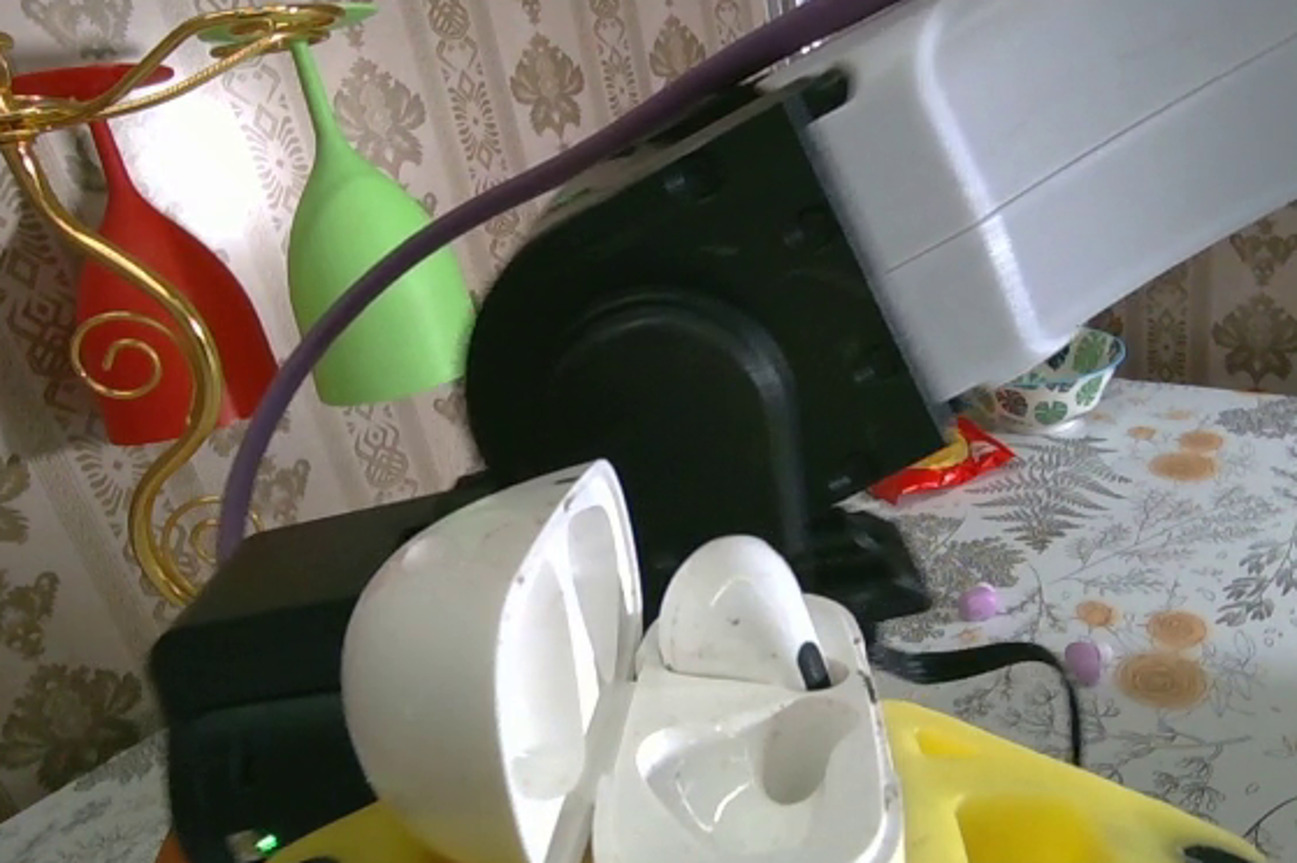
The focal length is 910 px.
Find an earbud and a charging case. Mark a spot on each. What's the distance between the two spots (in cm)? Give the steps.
Earbud: pixel (732, 622), depth ~ 7.3 cm
Charging case: pixel (527, 731), depth ~ 5.5 cm
Offset across the image ~ 1.3 cm
Depth offset = 7.3 - 5.5 = 1.8 cm
Straight-line distance = sqrt(offset across the image**2 + depth offset**2) = sqrt(1.3**2 + 1.8**2) = 2.2 cm
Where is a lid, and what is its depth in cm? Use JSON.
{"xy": [490, 646], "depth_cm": 5.3}
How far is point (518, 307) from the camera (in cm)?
12.5
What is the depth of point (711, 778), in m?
0.061
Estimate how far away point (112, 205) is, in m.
0.427
